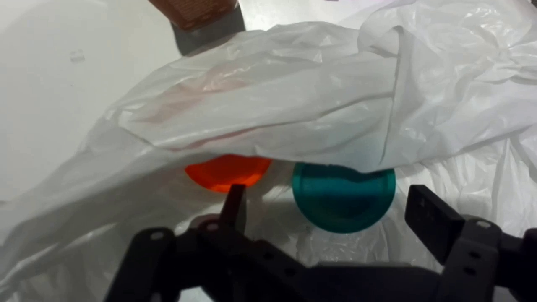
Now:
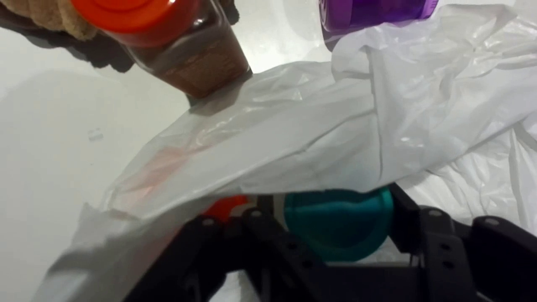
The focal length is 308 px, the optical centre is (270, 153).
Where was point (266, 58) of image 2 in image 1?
out of view
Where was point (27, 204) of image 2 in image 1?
[7, 120]
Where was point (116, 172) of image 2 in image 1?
[97, 97]
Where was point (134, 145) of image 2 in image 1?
[116, 72]
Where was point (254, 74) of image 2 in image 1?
[242, 12]
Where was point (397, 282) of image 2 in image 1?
on the gripper
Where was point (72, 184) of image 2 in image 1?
[52, 105]
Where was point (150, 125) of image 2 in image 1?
[134, 54]
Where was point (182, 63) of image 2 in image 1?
out of view
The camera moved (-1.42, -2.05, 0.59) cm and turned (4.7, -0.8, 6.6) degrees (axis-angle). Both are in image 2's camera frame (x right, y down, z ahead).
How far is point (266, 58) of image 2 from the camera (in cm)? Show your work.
Match in image 1: out of view, so can't triangulate
Depth ≈ 20.7 cm
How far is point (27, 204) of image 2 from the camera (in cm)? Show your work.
Match in image 1: (7, 120)
Lens distortion: small
With the camera's turn undone = (7, 120) rotated by (-4.7, 0.8, -6.6) degrees = (14, 175)
Shift in y = 175 − 204 = -29 px
Pixels from centre = 175 − 153 = 22 px
Depth = (focal length × move down − pixels from centre × move ahead) ÷ shift = (308 × (-2.05) − 22 × 0.59) ÷ (-29) = (-631.4 − 12.98) ÷ (-29) = -644.38 ÷ (-29) = 22.2 cm
